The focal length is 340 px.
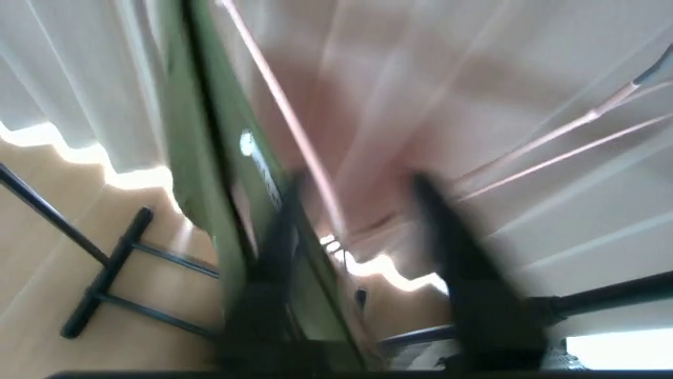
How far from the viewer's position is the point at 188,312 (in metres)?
0.905

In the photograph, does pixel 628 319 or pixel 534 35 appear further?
pixel 628 319

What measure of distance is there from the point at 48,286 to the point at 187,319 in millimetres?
336

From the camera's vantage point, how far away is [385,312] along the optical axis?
3.473 feet

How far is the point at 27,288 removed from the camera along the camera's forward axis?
82.8 cm

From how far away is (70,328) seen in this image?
81.7 centimetres

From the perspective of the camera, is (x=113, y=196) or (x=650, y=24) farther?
(x=113, y=196)

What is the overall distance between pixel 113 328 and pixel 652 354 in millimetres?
1327

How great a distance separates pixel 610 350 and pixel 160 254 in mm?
1230

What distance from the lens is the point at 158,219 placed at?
3.213 ft

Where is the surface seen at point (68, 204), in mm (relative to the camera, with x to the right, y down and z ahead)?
(-721, 39, 926)

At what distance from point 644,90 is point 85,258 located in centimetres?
114.6

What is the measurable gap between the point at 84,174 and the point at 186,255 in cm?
37.3

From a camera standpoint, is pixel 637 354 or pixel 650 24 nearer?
pixel 650 24

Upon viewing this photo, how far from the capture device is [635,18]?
310 mm

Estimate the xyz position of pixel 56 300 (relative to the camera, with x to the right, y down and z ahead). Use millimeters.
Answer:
(-674, 266, 826)

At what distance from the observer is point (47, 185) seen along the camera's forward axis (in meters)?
0.935

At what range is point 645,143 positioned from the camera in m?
0.434

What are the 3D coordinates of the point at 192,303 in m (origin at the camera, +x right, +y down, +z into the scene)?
(-0.379, 0.302, 0.915)

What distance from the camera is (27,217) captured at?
891 millimetres

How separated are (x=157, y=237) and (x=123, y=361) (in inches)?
12.33
